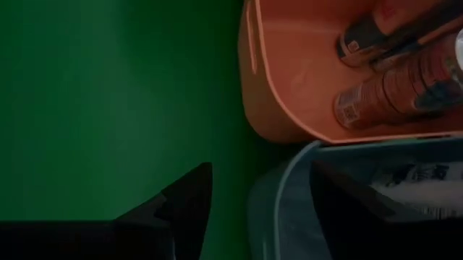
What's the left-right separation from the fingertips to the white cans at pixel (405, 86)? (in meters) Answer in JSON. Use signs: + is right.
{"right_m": 0.135}
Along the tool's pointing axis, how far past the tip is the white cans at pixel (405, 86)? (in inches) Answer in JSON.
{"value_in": 4.0}
